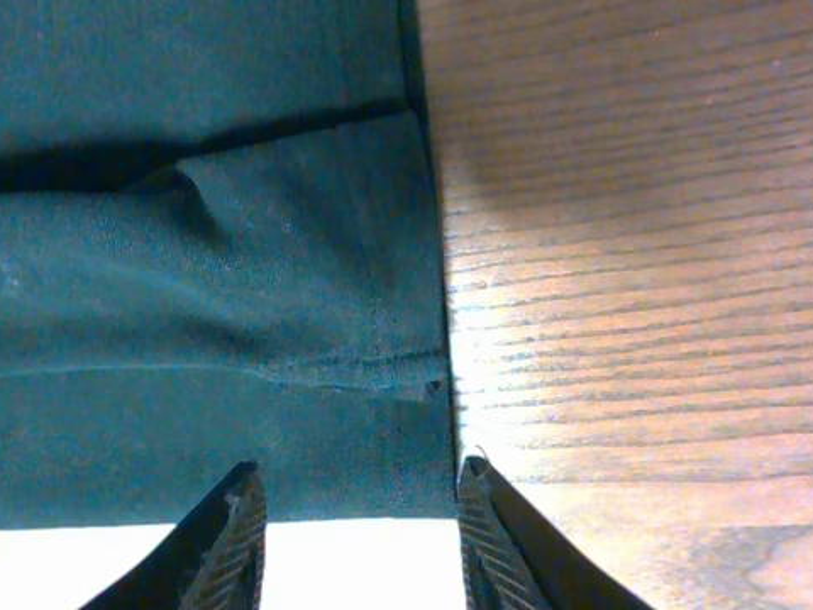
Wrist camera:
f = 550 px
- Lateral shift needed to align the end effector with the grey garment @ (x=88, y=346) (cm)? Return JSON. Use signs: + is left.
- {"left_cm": 8.4}
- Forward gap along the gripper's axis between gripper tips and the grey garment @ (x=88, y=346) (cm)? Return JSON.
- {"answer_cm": 7.7}
